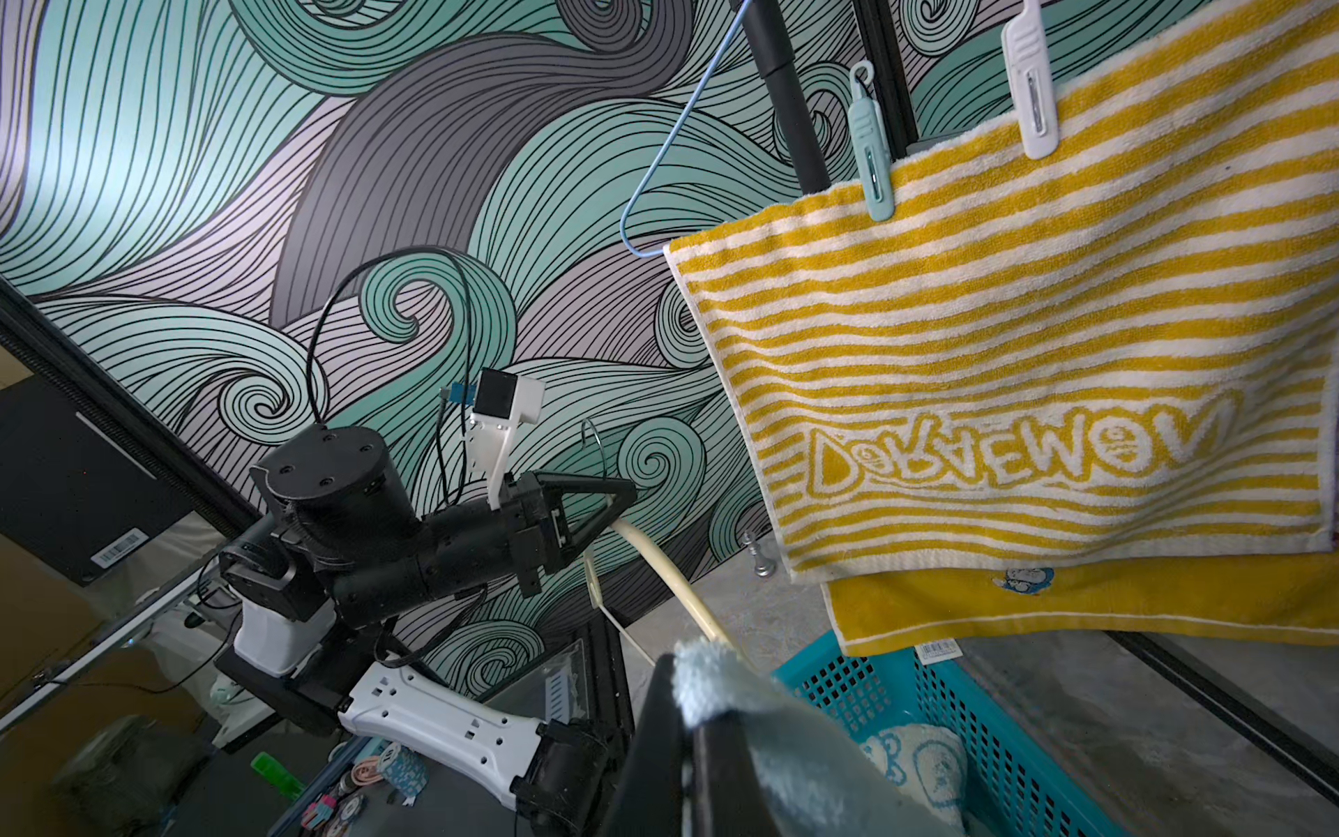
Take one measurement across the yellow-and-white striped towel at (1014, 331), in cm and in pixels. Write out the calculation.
Real size ≈ 28.9 cm
Endpoints: (1002, 117), (1028, 566)
Size in the image = √((1028 − 1002)² + (566 − 117)²) = 450 px
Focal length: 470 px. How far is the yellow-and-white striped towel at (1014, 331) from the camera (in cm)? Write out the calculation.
Depth = focal length × real size ÷ size in the image = 470 × 28.9 ÷ 450 = 30.2 cm
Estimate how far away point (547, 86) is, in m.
0.55
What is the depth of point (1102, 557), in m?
0.34
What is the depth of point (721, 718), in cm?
7.5
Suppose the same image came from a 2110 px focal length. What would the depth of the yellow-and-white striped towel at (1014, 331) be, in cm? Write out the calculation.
Depth = focal length × real size ÷ size in the image = 2110 × 28.9 ÷ 450 = 135.5 cm
